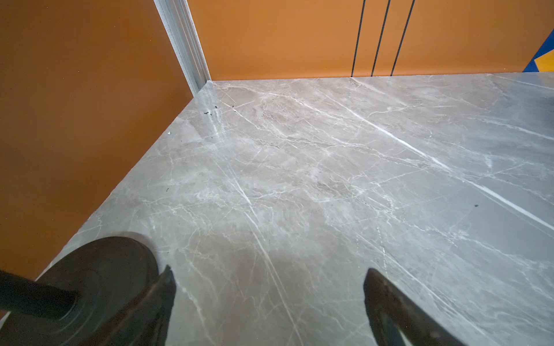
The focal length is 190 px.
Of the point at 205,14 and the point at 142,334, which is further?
the point at 205,14

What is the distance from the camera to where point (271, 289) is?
154 millimetres

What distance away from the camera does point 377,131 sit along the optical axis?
258 millimetres

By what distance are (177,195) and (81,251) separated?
0.092m

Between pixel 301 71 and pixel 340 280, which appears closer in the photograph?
pixel 340 280

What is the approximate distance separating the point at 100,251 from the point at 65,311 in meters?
0.044

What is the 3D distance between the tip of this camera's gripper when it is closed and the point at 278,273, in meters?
0.073

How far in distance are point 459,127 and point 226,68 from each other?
425 mm

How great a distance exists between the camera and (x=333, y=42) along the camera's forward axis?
0.366 metres

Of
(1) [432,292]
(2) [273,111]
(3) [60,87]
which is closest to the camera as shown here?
(1) [432,292]

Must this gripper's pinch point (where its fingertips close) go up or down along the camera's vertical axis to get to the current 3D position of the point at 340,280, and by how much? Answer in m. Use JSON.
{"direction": "down", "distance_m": 0.031}

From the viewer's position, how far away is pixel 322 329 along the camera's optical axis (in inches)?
5.30

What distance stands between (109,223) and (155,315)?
19.0 centimetres

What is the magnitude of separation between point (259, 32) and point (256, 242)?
0.372m

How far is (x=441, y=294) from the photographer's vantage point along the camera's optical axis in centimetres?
13.9

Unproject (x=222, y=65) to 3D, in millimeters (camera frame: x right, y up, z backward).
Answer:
(-109, 220, -438)

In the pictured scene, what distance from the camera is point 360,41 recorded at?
0.356 m

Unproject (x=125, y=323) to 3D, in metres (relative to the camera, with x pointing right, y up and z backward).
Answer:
(-0.048, -0.048, -0.064)

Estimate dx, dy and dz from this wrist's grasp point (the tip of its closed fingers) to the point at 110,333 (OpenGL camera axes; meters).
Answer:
(-0.050, 0.002, 0.035)

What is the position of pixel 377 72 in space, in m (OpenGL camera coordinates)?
(0.211, 0.181, -0.384)

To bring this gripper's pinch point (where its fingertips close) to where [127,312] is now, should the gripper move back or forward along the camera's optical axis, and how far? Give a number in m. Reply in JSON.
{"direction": "back", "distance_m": 0.027}

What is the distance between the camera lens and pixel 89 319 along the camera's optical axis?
0.460 feet

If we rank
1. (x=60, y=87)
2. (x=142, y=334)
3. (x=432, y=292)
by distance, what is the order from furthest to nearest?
(x=60, y=87) > (x=432, y=292) > (x=142, y=334)

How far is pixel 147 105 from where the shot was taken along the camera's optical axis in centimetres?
31.1

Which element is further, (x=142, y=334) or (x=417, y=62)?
(x=417, y=62)

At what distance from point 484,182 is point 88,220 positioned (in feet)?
1.394

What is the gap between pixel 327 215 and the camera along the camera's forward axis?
0.622 ft
